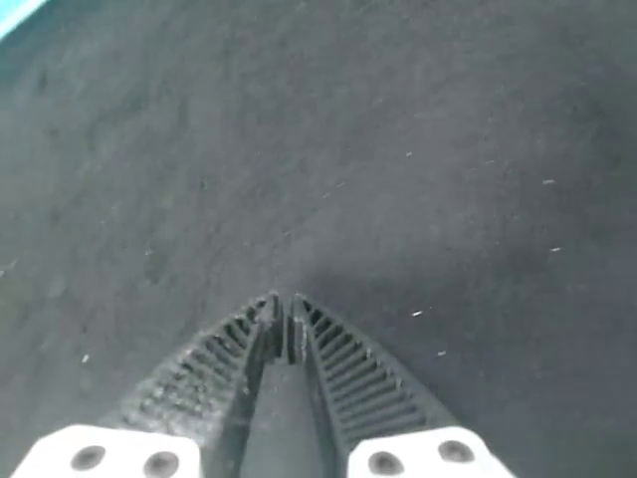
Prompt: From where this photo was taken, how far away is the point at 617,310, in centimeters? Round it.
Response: 13cm

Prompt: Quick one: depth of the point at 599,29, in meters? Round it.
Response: 0.14m

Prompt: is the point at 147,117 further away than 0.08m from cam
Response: yes

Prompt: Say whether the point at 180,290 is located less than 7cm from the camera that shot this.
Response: no

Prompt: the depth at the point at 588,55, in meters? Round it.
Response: 0.14m

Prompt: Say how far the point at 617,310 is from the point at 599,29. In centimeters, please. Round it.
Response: 9cm

